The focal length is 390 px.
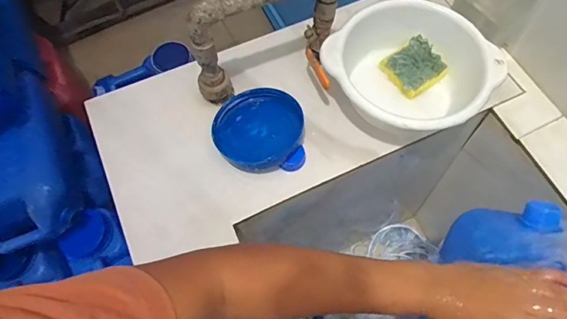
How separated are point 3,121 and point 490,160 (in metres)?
1.05

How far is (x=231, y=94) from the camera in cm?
57.4

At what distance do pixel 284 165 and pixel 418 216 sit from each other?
0.52 meters

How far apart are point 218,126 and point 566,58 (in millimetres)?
486

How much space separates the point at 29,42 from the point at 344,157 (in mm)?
1028

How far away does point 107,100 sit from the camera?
0.59 meters

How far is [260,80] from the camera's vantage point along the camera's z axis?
1.990 ft

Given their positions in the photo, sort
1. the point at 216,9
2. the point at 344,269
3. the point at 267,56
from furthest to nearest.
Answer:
1. the point at 267,56
2. the point at 216,9
3. the point at 344,269

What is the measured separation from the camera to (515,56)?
60.3 cm

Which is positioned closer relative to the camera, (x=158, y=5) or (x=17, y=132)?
(x=17, y=132)

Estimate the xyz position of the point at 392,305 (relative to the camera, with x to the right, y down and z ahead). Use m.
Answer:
(0.103, 0.138, 0.371)

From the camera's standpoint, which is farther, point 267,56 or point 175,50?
point 175,50

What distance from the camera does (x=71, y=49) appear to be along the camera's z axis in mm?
1685

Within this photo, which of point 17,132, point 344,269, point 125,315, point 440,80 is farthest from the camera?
point 17,132

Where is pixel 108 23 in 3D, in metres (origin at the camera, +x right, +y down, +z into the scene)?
(-0.771, -0.600, 1.729)

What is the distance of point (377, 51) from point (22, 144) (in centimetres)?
85.6

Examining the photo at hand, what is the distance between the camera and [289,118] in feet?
1.77

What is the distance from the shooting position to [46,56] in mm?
1127

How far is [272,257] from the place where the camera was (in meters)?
0.35

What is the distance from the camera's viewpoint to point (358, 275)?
0.37 metres

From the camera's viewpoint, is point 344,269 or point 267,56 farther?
point 267,56

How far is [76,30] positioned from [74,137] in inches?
31.97

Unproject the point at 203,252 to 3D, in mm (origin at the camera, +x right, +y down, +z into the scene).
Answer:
(-70, 82, 347)
